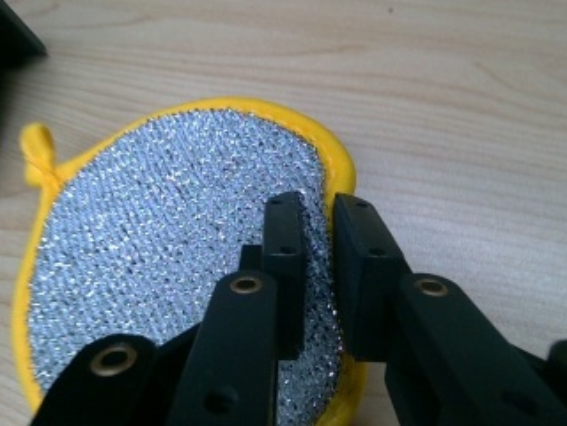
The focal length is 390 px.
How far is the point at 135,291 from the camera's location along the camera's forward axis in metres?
0.10

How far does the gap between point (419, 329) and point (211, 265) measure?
0.05m

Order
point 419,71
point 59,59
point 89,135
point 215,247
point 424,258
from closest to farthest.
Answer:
point 215,247 → point 424,258 → point 419,71 → point 89,135 → point 59,59

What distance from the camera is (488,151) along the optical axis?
0.14 meters

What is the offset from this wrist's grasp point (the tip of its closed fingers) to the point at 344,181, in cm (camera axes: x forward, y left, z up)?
(0.2, -0.9, 1.6)

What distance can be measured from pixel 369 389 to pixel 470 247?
5.5 cm

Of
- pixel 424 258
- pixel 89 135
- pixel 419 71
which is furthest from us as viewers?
pixel 89 135

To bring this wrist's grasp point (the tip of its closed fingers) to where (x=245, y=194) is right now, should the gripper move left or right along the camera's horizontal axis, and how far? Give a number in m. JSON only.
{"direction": "left", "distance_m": 0.020}

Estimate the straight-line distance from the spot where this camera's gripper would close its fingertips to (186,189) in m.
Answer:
0.04

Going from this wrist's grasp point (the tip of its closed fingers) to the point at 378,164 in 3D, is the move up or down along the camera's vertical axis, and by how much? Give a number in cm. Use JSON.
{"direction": "up", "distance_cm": 2.4}

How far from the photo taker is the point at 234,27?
0.598 ft

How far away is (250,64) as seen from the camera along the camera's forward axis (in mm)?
171

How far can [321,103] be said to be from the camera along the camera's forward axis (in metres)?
0.16

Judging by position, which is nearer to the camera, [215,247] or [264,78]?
[215,247]

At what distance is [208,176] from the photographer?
0.377ft

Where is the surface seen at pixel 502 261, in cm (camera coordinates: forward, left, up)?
(12.0, -6.9, -1.5)

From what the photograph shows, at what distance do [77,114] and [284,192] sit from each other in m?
0.13

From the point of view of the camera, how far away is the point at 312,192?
109 mm

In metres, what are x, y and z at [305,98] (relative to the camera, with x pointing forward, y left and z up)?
(0.158, -0.009, 0.047)

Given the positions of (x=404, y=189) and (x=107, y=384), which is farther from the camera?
(x=404, y=189)

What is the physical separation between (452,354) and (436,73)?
127mm

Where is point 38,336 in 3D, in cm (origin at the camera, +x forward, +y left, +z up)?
(9.2, 5.9, -3.0)

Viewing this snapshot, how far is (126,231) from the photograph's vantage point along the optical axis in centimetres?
10.6

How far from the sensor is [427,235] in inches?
5.03

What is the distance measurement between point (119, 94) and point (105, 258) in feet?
0.35

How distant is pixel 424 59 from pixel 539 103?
45mm
